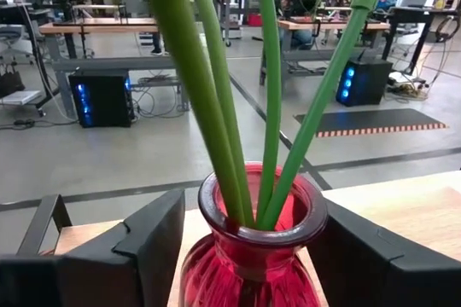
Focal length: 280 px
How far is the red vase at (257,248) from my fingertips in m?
0.04m

